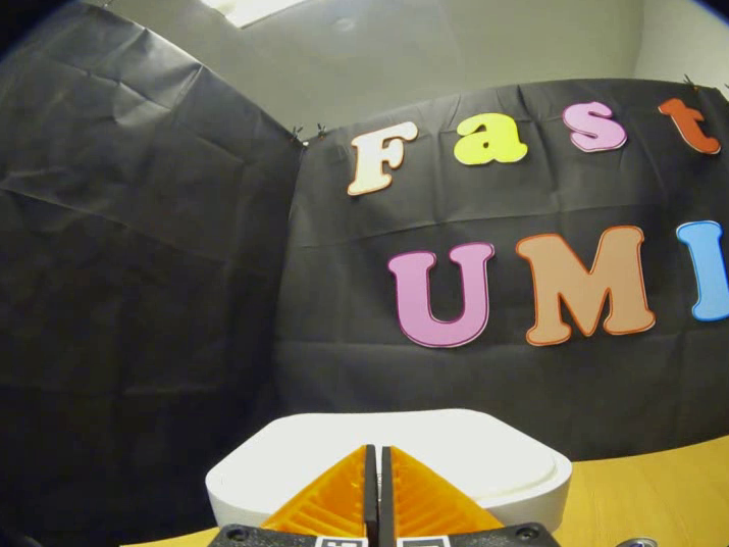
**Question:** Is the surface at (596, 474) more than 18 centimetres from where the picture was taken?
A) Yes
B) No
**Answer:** A

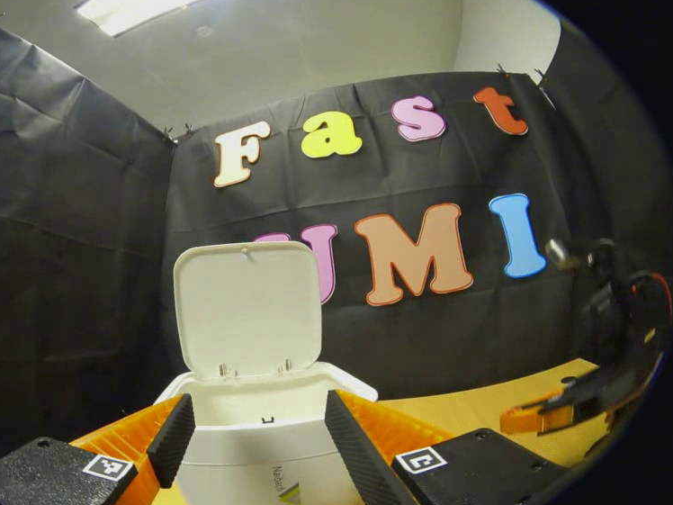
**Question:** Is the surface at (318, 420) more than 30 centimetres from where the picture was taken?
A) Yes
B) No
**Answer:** B

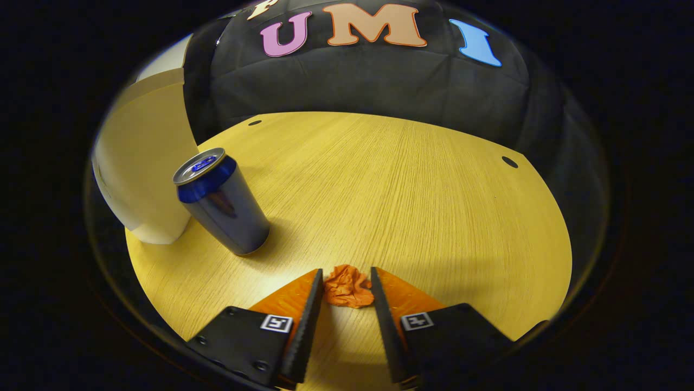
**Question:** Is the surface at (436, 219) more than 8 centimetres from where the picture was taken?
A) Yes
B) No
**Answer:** A

